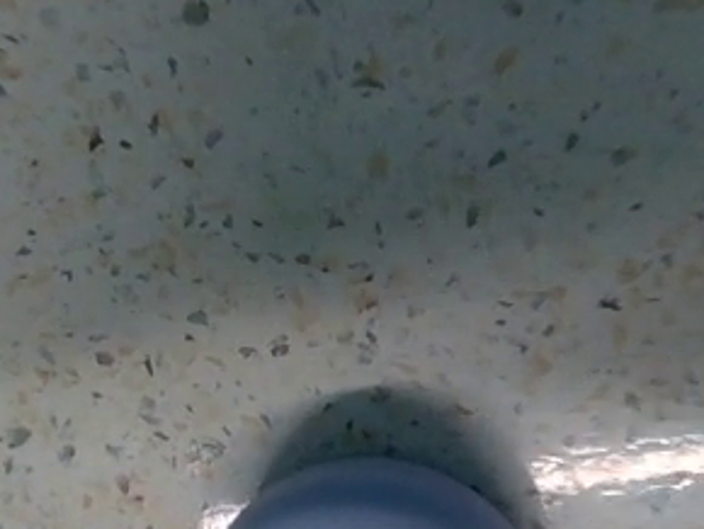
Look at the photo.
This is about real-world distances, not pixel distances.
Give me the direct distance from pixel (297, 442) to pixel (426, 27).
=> 0.062 m
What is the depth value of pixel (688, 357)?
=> 0.125 m
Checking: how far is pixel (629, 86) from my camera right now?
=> 0.119 m
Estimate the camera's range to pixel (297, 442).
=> 0.141 m
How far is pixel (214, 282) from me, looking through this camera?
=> 0.138 m
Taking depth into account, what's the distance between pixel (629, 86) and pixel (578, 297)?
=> 0.028 m
